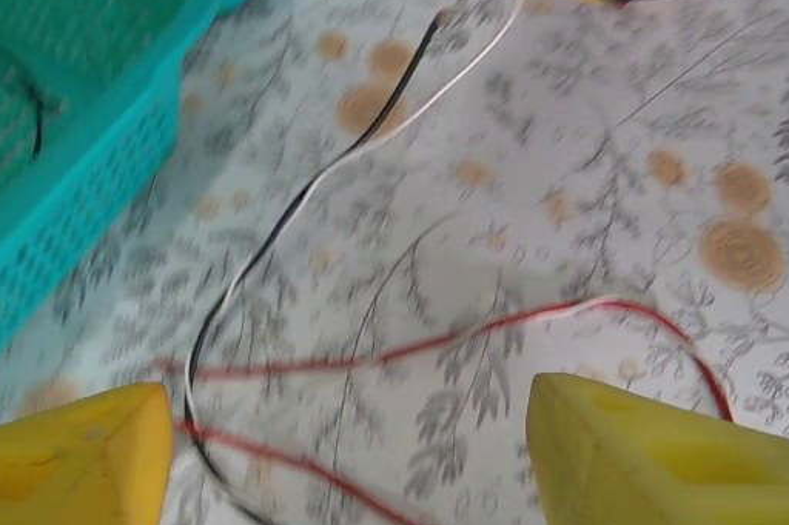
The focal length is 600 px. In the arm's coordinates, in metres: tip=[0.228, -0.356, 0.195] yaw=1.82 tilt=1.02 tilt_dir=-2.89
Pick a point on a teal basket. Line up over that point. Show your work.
Teal basket: pixel (80, 19)
Going straight down, the gripper lands at: (356, 506)
Error right in the image ≈ -0.139 m
Error up in the image ≈ 0.225 m
Image right, in the arm's axes = (cos(yaw), sin(yaw)) = (cos(1.82), sin(1.82)) = (-0.247, 0.969)
Image up, in the arm's axes = (-sin(yaw), cos(yaw)) = (-0.969, -0.247)
Move = error right × image right + error up × image up = -0.139 × (-0.247, 0.969) + 0.225 × (-0.969, -0.247) = (-0.184, -0.190) m
New position = tip + move = (0.228, -0.356) + (-0.184, -0.190) = (0.044, -0.546) m
Length of the move = √((-0.184)² + (-0.190)²) = 0.264 m
Lined up to begin with (within 0.02 m)? 0.264 ≥ 0.02, so no
